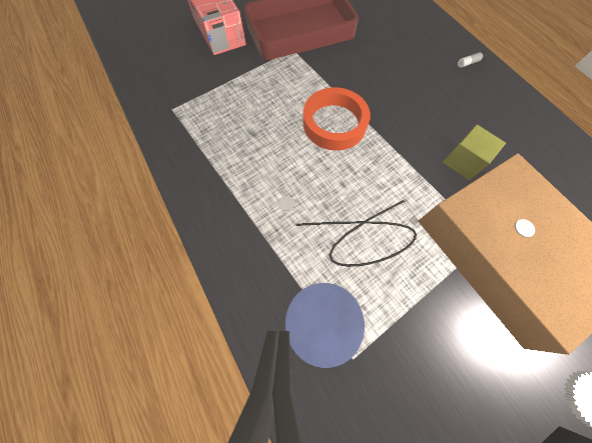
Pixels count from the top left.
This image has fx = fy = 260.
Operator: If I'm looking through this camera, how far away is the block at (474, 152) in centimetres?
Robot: around 33.9 centimeters
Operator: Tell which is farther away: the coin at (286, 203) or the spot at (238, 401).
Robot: the spot at (238, 401)
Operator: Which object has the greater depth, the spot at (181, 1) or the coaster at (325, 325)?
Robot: the spot at (181, 1)
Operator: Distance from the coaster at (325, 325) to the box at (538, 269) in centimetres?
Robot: around 24.1 centimeters
